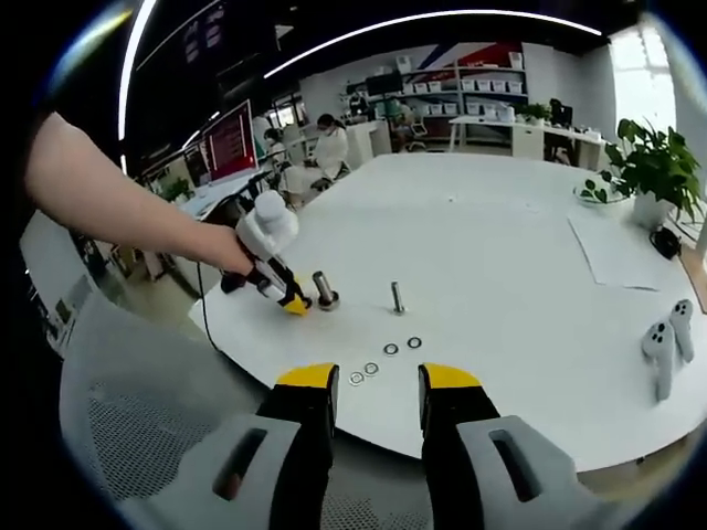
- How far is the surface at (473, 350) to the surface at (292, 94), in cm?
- Around 680 centimetres.
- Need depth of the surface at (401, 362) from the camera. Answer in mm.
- Around 279 millimetres.
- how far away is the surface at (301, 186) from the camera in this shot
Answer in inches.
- Around 92 inches.
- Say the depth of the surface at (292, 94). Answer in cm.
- Around 477 centimetres.
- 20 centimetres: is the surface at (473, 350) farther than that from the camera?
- Yes.
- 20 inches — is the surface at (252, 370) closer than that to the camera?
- Yes.
